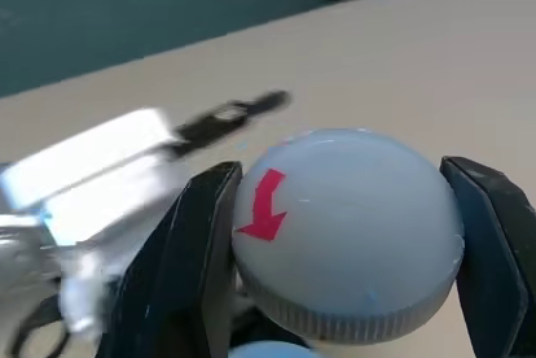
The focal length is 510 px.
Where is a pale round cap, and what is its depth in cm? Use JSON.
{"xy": [351, 239], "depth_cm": 10.7}
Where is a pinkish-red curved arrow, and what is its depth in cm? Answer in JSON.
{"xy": [264, 206], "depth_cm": 11.3}
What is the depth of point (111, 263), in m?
0.19
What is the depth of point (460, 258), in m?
0.11
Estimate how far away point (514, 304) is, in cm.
8.3
